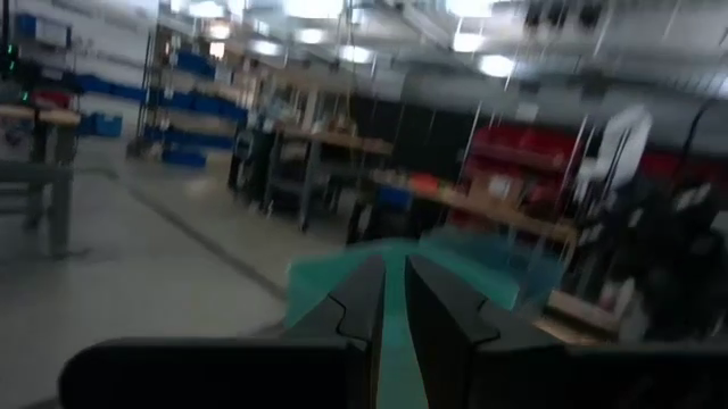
Query: Distance of the surface at (455, 139) from the lens? Roughly is fine. Tell me briefly.
Result: I'd say 4.5 m.
Query: the depth at the surface at (261, 136)? Roughly is fine. Tell me briefly.
Result: Estimated at 4.0 m.
Query: Could you figure out which of the surface at (527, 178) and the surface at (363, 100) is farther away? Tell me briefly.
Result: The surface at (363, 100) is more distant.
Query: Estimate depth: the surface at (303, 234). Roughly is fine. Tell me briefly.
Result: Roughly 3.7 m.
Query: I need to know: is the surface at (89, 278) over 5 m from the camera? Reply YES or NO.
Result: NO
